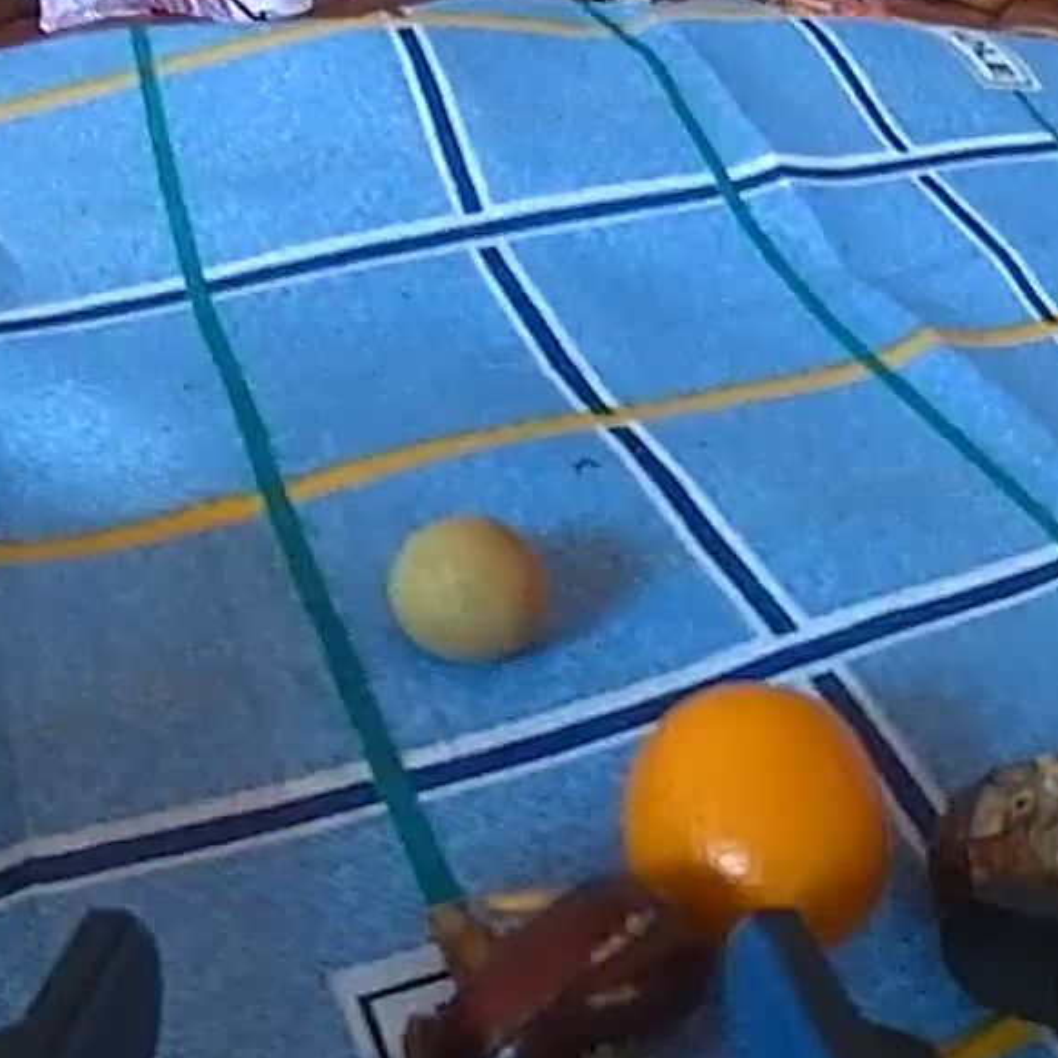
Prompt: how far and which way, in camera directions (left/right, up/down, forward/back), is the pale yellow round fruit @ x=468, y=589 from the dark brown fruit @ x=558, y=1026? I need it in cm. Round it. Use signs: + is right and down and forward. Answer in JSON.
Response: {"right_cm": -1, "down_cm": -5, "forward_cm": 7}

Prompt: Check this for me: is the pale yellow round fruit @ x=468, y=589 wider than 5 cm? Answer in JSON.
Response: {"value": false}

